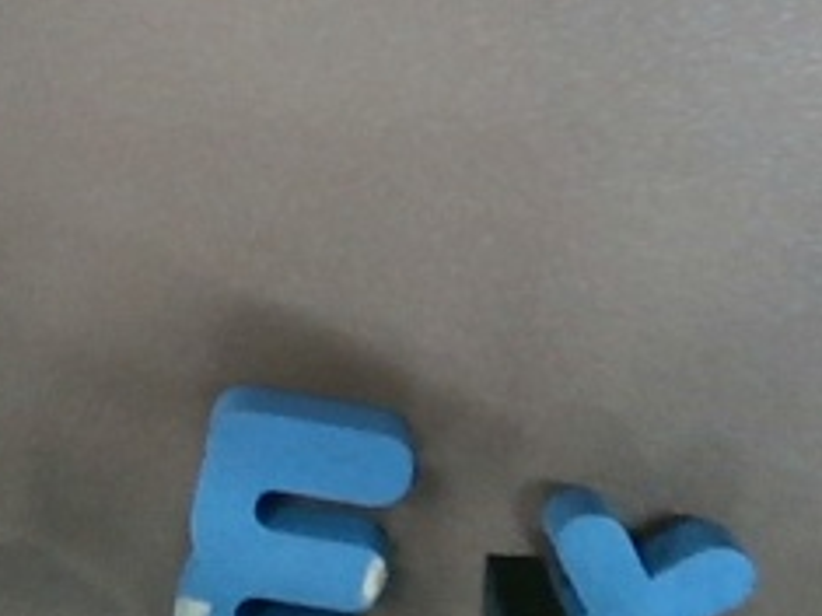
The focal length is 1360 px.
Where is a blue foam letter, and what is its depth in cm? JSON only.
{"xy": [278, 589], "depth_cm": 15.8}
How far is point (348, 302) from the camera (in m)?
0.16
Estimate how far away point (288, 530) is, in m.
0.16
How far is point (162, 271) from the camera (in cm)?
15.6
